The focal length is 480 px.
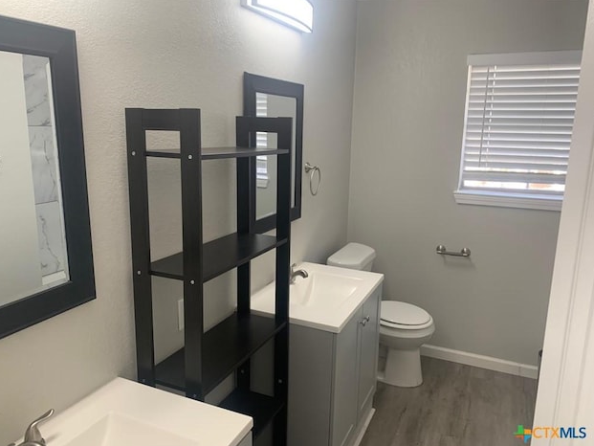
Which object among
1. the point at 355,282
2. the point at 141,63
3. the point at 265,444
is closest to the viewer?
the point at 141,63

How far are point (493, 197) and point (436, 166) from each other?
0.41m

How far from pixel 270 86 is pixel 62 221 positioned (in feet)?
4.01

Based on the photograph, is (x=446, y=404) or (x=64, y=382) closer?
(x=64, y=382)

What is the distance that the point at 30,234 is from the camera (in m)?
1.20

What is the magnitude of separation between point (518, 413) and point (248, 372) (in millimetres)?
1713

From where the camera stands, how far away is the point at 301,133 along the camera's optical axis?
8.44 ft

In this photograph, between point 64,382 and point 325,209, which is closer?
point 64,382

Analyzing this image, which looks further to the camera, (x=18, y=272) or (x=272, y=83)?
(x=272, y=83)

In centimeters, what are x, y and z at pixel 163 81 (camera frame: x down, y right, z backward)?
(-47, -45, -159)

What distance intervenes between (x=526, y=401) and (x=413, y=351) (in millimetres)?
726

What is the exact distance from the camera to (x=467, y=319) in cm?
332

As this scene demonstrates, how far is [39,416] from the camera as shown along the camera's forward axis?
1.28 metres

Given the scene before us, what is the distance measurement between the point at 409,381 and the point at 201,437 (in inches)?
82.6

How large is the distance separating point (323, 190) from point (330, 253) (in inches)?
17.4

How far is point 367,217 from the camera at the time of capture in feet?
11.3

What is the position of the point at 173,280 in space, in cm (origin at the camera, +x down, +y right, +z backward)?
(21, -45, -172)

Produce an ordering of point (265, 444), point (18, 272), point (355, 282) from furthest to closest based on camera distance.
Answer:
point (355, 282), point (265, 444), point (18, 272)

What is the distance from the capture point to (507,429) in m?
2.65

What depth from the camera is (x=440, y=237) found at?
328cm

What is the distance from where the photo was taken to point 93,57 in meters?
1.32

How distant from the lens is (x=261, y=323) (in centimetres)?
197

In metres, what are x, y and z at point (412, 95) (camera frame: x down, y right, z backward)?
(-0.85, 0.77, -3.19)
